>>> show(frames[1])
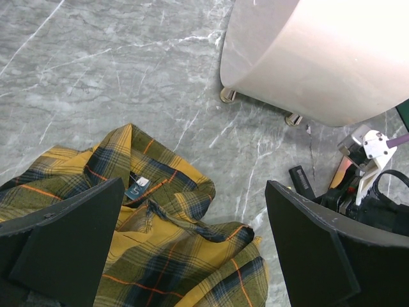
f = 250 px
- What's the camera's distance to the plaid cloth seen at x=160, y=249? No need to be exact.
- The camera is 289 millimetres from the plaid cloth seen at x=160, y=249.
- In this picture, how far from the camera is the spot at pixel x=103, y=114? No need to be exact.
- 328 millimetres.
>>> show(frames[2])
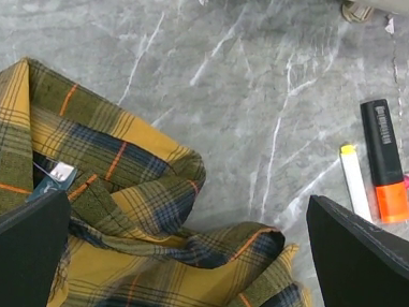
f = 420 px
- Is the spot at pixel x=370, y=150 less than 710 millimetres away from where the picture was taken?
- yes
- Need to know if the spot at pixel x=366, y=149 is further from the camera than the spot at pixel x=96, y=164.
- yes
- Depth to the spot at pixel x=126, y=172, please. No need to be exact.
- Its depth is about 275 millimetres.
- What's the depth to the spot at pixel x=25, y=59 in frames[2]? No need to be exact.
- Estimated at 273 millimetres.
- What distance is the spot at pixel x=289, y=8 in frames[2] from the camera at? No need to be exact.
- That's 349 millimetres.
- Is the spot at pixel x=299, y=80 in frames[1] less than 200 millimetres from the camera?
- no
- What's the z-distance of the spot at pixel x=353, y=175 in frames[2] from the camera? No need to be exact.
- Looks like 354 millimetres.
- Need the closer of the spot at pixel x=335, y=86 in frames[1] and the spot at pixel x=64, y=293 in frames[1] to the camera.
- the spot at pixel x=64, y=293 in frames[1]
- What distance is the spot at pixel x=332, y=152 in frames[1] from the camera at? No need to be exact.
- The camera is 455 millimetres from the spot at pixel x=332, y=152 in frames[1].
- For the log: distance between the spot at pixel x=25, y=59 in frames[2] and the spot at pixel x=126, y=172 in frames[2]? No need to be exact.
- Straight line: 99 millimetres.
